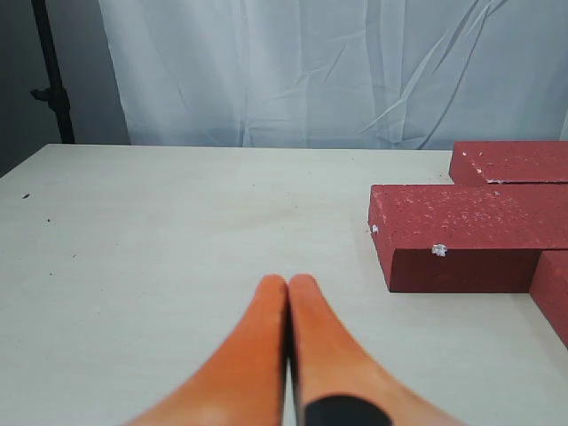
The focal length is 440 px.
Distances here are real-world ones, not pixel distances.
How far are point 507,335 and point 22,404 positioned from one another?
1.196 ft

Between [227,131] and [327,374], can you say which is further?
[227,131]

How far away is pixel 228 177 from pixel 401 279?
0.30 metres

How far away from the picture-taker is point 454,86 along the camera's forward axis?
0.68 m

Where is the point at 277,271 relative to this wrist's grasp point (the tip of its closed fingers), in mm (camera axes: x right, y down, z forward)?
(-7, 44, 308)

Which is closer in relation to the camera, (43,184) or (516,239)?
(516,239)

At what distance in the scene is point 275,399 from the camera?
6.4 centimetres

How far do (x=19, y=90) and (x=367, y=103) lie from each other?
1.945ft

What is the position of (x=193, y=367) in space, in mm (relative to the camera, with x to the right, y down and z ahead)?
(-67, 130, 329)

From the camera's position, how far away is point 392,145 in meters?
0.73

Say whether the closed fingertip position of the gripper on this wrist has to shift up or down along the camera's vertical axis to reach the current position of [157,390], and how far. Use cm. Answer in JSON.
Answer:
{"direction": "down", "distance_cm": 10.7}

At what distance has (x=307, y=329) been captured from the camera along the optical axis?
87 millimetres

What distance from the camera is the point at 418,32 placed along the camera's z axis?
644 millimetres

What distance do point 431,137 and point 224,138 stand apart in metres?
0.35

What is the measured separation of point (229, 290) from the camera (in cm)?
40.3

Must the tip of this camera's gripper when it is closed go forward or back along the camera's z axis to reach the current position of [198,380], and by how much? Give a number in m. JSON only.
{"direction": "back", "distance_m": 0.050}

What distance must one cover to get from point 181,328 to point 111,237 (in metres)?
0.17

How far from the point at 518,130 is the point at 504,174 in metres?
0.24

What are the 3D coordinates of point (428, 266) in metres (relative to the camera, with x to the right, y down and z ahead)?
(0.128, 0.064, 0.386)

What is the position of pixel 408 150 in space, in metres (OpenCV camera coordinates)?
(0.199, -0.068, 0.690)

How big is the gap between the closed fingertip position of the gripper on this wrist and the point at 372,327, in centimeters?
26.6

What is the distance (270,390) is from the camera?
0.07m

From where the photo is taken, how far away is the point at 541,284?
38.0cm

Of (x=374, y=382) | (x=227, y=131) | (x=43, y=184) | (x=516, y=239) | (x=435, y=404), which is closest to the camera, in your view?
(x=374, y=382)

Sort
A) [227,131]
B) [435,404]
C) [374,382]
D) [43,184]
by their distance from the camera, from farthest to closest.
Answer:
[227,131] > [43,184] > [435,404] > [374,382]

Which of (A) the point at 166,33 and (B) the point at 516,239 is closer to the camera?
(B) the point at 516,239

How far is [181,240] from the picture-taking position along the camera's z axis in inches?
18.69
